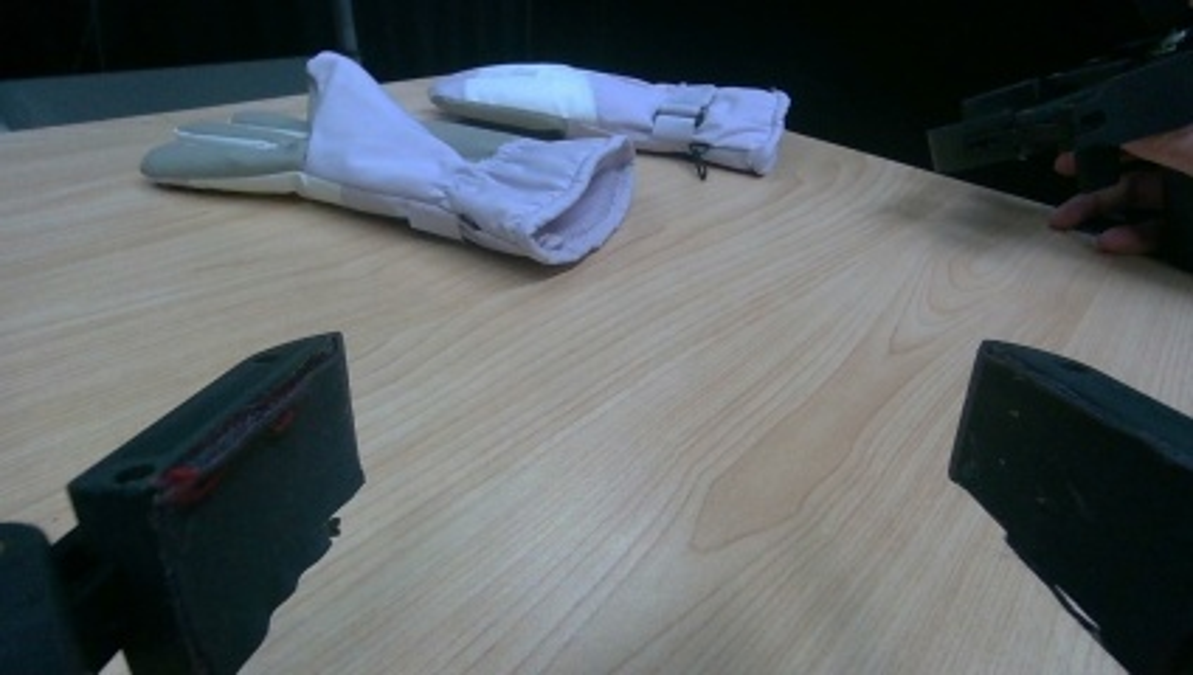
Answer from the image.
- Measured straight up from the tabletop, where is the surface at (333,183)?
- 1.9cm.
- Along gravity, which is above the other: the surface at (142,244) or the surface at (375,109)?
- The surface at (375,109).
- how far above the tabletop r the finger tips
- 6.1cm.
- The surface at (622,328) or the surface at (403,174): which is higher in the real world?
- The surface at (403,174).
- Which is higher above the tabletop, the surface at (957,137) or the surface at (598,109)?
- The surface at (957,137).
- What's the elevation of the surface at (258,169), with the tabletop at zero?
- 1.7cm.
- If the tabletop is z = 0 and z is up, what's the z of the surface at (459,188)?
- 3.0cm.
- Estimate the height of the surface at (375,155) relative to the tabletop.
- 3.2cm.
